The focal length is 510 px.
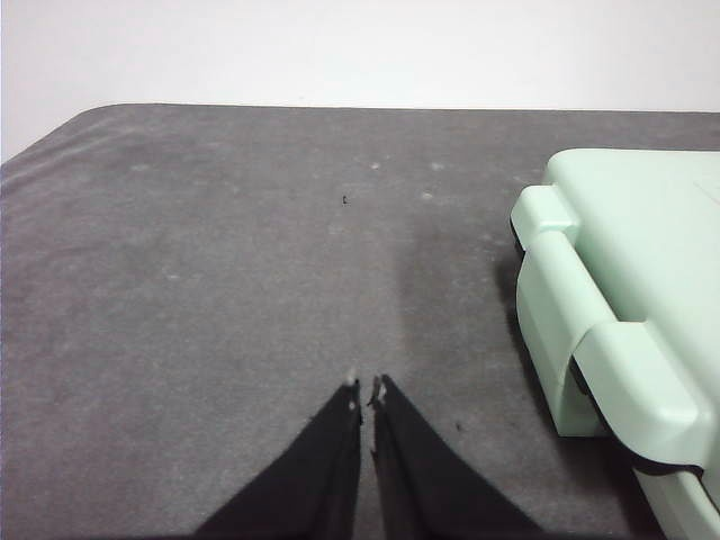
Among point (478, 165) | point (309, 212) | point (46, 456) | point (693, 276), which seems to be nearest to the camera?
point (693, 276)

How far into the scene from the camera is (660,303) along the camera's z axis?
202mm

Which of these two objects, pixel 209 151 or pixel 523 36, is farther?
pixel 523 36

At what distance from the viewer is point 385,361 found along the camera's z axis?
291 millimetres

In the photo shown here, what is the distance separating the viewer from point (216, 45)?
2.081 ft

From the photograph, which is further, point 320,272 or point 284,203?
point 284,203

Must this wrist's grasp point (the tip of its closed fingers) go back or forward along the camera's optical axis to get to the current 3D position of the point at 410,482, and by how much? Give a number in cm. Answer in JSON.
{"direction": "back", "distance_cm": 4.6}

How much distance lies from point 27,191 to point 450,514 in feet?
1.685

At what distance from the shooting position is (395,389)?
109 mm

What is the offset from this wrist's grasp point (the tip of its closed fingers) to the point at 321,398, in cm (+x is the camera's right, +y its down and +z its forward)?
(-2.6, 3.8, 14.5)

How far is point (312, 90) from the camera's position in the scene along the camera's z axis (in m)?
0.666

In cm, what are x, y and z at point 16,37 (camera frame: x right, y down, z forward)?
(-43.3, -28.7, 62.6)

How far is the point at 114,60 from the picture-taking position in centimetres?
64.2

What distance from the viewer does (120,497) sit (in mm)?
221

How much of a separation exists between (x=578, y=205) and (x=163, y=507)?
0.248 m

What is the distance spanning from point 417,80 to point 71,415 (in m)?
0.557

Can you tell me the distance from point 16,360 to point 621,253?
0.322 metres

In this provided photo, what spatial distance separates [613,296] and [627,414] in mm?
65

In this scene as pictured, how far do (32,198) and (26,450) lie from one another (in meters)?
0.288

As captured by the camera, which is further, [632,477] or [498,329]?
[498,329]

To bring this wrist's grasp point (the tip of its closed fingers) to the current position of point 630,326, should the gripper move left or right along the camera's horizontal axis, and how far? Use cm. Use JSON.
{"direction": "right", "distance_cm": 10.1}

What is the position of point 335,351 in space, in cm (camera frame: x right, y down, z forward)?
(-1.9, 4.7, 29.7)

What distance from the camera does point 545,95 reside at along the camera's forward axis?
677mm

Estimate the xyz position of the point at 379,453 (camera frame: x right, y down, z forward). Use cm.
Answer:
(0.2, 4.0, 11.3)

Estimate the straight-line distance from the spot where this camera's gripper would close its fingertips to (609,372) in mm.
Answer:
110

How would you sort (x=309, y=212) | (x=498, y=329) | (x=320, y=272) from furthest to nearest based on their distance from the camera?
(x=309, y=212) → (x=320, y=272) → (x=498, y=329)

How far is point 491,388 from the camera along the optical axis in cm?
27.4
